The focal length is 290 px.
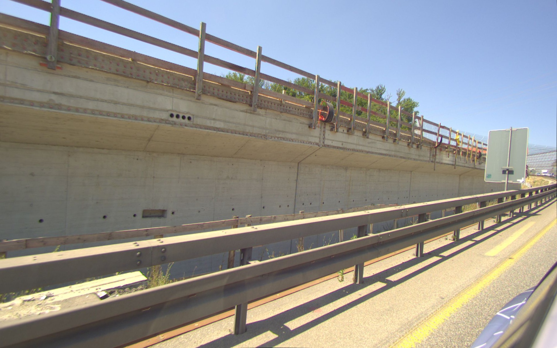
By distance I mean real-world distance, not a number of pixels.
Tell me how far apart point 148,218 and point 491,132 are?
12.9 m

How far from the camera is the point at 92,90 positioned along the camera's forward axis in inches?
212

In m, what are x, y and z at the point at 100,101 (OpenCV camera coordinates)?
(-3.31, -1.25, 5.46)

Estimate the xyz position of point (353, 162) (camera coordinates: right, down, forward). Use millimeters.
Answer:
(3412, -349, 12540)

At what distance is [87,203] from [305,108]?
21.1ft

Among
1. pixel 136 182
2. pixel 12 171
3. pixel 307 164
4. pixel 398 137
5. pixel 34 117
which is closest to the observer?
pixel 34 117

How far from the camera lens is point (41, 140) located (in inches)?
223

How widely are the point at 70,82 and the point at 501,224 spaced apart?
11364 mm

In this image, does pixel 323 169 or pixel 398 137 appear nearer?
pixel 323 169

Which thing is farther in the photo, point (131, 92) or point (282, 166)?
point (282, 166)

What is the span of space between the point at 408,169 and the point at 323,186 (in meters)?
7.92

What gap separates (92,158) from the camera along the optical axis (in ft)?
20.7

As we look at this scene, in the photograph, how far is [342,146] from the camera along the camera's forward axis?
10649mm

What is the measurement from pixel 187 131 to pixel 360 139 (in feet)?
23.5

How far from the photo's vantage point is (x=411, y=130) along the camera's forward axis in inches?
564

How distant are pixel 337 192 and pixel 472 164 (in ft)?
53.1

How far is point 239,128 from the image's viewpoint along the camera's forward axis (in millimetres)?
7573

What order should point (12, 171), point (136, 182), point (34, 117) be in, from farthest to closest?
point (136, 182)
point (12, 171)
point (34, 117)

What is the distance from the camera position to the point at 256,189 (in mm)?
9330

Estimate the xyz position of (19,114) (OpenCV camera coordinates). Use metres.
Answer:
(-4.35, -0.92, 4.90)

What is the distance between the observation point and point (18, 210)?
5538 mm

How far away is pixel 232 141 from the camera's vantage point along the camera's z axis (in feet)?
25.8

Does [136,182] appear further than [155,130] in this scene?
Yes
